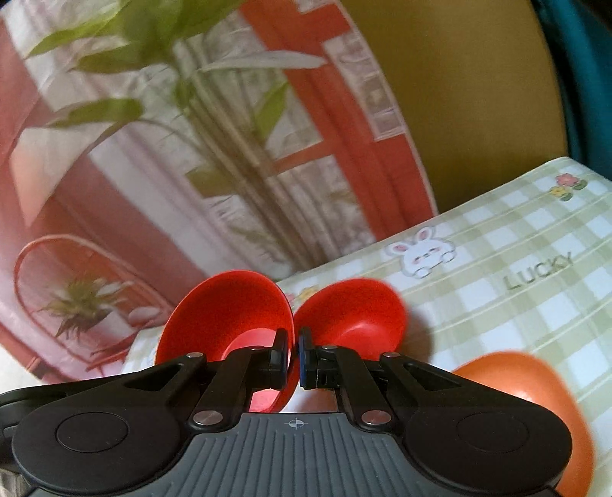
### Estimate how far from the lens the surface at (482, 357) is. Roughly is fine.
6 in.

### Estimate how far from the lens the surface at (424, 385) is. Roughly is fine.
3 in.

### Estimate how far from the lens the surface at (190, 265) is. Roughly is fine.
19 in.

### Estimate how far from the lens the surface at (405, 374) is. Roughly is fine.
3 in.

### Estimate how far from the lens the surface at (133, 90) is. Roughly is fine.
11 in.

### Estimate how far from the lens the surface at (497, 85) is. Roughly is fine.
11 in.

